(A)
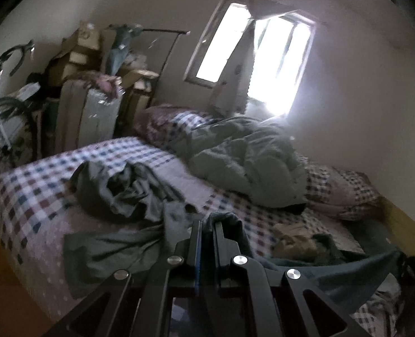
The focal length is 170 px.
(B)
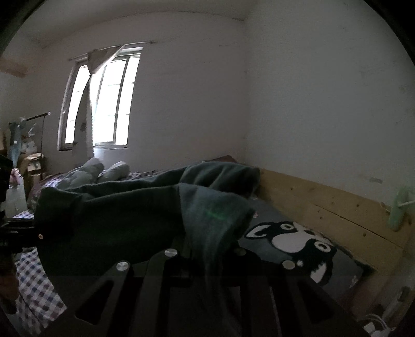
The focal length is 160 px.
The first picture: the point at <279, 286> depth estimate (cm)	6
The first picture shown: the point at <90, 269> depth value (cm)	19
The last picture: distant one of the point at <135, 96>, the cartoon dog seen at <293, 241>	point at <135, 96>
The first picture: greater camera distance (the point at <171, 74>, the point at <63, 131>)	point at <171, 74>
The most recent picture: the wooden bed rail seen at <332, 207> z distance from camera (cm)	51
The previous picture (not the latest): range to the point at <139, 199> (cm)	35
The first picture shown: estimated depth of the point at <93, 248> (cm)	22
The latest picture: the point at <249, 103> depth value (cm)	148
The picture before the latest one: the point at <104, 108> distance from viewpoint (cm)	98
